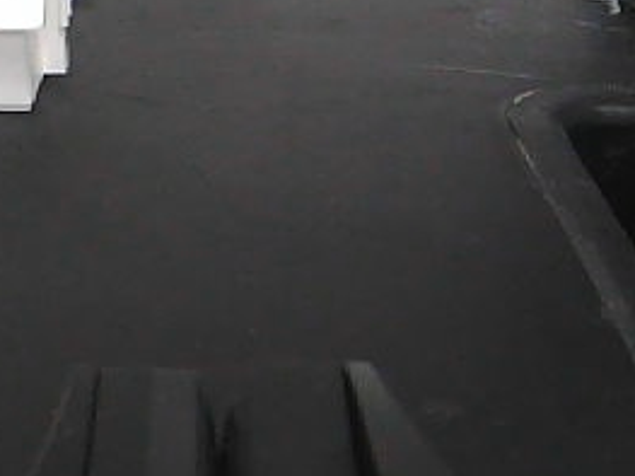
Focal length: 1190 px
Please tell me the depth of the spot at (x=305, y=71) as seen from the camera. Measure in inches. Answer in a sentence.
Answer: Relative to the camera, the spot at (x=305, y=71) sits at a depth of 25.7 in.
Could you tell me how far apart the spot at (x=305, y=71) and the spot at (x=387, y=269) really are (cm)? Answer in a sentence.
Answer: In the real scene, the spot at (x=305, y=71) and the spot at (x=387, y=269) are separated by 20.5 cm, point to point.
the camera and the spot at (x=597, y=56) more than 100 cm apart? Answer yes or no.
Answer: No
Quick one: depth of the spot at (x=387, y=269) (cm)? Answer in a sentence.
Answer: The camera sees the spot at (x=387, y=269) at a depth of 47.8 cm.
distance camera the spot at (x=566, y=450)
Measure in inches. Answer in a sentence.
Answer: From the lens, the spot at (x=566, y=450) is about 15.3 in away.
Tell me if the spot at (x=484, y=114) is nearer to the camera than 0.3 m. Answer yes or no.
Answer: No
